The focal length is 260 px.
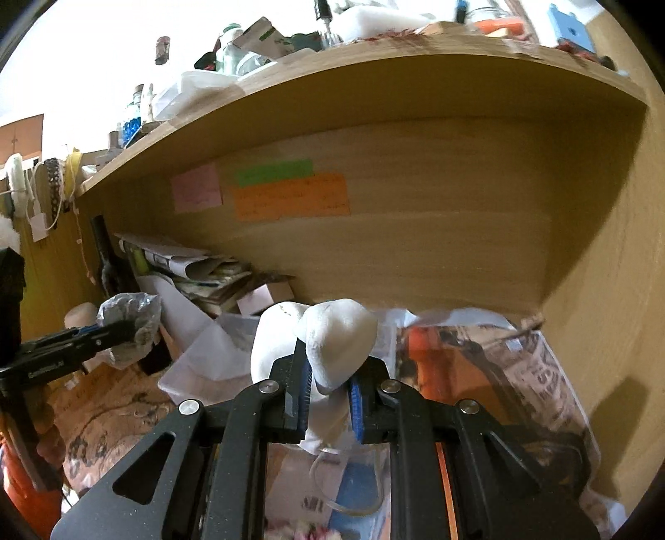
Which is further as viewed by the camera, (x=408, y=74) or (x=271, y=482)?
(x=271, y=482)

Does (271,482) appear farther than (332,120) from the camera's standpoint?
No

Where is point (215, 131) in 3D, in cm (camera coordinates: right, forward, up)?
(-11.4, 21.6, 14.8)

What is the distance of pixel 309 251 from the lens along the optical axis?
421 mm

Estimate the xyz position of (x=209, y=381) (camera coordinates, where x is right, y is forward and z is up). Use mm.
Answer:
(-168, 320, -154)

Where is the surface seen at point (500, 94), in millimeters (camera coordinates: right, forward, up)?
(150, 139, 155)

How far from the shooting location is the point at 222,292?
0.40m

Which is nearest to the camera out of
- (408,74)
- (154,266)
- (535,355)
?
(408,74)

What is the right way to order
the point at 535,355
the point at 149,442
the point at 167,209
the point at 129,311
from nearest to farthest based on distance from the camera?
the point at 149,442
the point at 129,311
the point at 535,355
the point at 167,209

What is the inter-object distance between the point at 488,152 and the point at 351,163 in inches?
7.76

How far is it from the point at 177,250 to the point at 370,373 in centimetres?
42.4

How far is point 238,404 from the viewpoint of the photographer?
0.07 metres

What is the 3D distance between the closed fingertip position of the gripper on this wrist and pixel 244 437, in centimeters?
8.0

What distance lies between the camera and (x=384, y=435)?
62mm

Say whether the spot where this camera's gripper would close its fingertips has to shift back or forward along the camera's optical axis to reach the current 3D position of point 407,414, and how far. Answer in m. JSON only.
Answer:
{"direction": "back", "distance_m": 0.068}

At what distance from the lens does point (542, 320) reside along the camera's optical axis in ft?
0.95

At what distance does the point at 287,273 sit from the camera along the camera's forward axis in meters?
0.45

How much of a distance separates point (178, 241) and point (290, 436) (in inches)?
22.74

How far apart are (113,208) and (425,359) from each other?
65.5 cm

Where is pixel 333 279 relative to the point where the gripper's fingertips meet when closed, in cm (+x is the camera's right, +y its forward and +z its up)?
(1.1, 29.8, 2.9)

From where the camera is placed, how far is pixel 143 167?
27.8 centimetres

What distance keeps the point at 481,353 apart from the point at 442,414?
1.148 feet

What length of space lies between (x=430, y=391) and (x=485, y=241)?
0.725 feet

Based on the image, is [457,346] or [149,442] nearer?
[149,442]

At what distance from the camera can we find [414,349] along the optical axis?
14.57 inches

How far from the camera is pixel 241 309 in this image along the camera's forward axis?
0.42 meters

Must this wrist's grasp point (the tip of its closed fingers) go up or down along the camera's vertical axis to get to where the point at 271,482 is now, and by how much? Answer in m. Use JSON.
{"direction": "down", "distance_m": 0.170}
